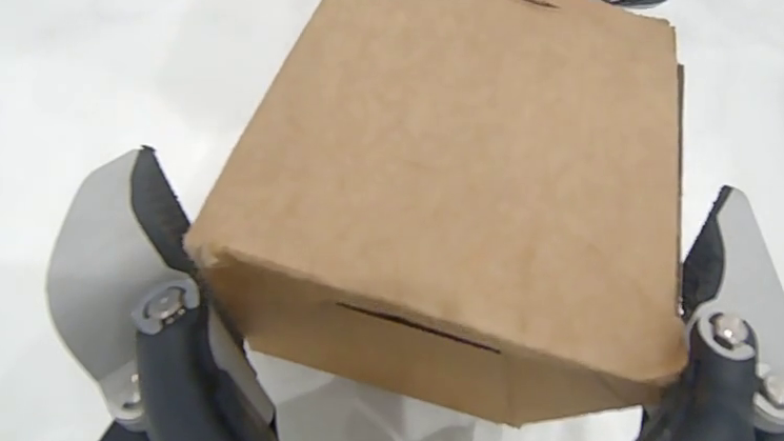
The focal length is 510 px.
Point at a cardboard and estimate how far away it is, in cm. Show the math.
Position in the image: (442, 212)
Edge pixels: (257, 110), (677, 265)
Apparent size = √((677 − 257)² + (265 − 110)²) = 448 px
Physical size ≈ 8.0 cm
Distance = focal length × physical size / apparent size = 510 × 8.0 / 448 = 9.1 cm
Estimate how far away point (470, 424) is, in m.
0.146
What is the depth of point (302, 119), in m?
0.087
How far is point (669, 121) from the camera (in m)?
0.111
